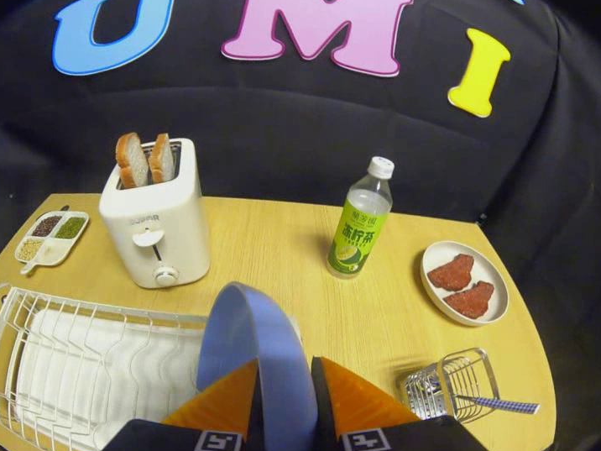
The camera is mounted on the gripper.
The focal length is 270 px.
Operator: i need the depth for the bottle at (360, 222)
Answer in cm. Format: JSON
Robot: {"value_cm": 34.4}
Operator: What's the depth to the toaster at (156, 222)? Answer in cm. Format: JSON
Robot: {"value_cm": 27.0}
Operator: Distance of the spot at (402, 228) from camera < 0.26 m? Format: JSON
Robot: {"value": false}
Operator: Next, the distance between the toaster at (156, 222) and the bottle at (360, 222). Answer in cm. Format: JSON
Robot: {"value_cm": 24.4}
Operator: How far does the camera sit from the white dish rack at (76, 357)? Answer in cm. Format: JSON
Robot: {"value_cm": 21.9}
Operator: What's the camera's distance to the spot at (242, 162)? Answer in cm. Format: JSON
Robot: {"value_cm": 56.1}
